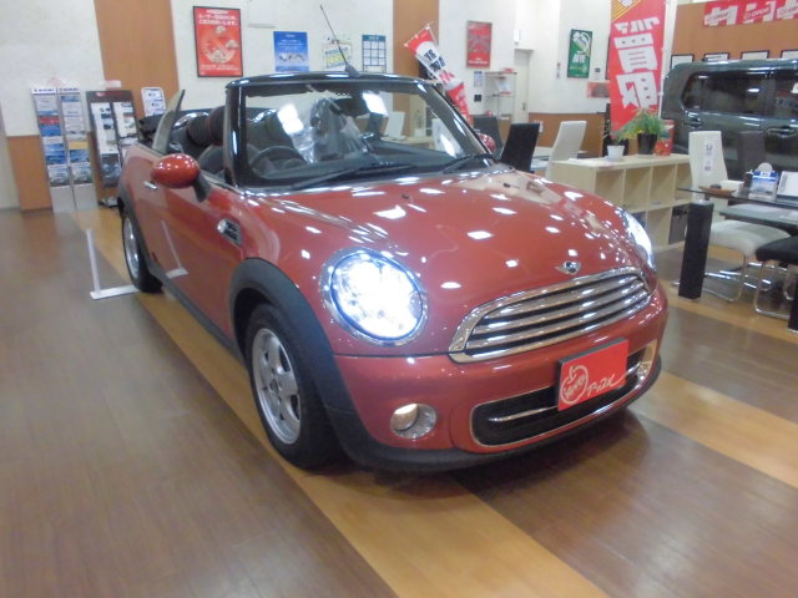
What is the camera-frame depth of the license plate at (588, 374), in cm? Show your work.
Opposite edges: (626, 340), (559, 410)
True span across the line of sight: about 32.1 cm
Apparent span = sqrt((626 - 559)^2 + (410 - 340)^2) = 97 px
Focal length: about 600 px
Distance = focal length * true span / apparent span = 600 * 32.1 / 97 = 198.6 cm
